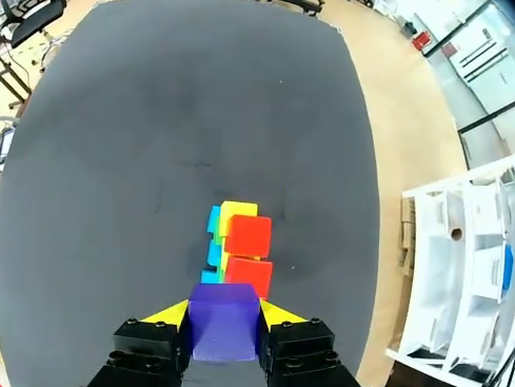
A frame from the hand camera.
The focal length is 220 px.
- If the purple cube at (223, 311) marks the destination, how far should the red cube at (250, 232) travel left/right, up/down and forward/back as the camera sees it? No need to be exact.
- 1 in to the left, 1 in down, 3 in back
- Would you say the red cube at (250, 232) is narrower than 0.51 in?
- no
